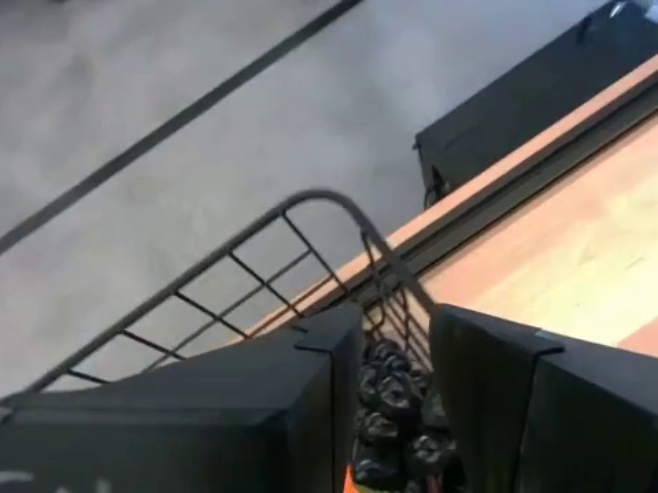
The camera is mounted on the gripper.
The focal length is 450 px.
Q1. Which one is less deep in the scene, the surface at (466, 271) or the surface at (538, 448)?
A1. The surface at (538, 448).

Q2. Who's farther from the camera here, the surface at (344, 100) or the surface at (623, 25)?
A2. The surface at (344, 100).

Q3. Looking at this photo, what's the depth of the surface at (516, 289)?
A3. 27.9 cm.

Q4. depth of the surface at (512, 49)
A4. 137.2 cm.

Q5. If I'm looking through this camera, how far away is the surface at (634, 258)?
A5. 26.4 cm.

